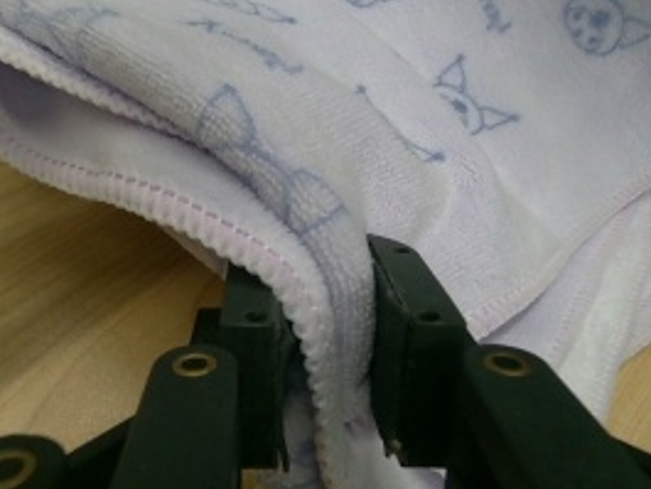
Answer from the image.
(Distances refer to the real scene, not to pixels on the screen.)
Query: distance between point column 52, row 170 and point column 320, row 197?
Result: 46 millimetres
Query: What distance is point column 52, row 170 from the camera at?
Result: 86 millimetres
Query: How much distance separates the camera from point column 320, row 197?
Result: 89 millimetres
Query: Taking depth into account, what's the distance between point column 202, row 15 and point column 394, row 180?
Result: 54 millimetres
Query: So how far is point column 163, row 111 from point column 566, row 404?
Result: 70 millimetres
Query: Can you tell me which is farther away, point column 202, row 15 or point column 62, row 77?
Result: point column 202, row 15
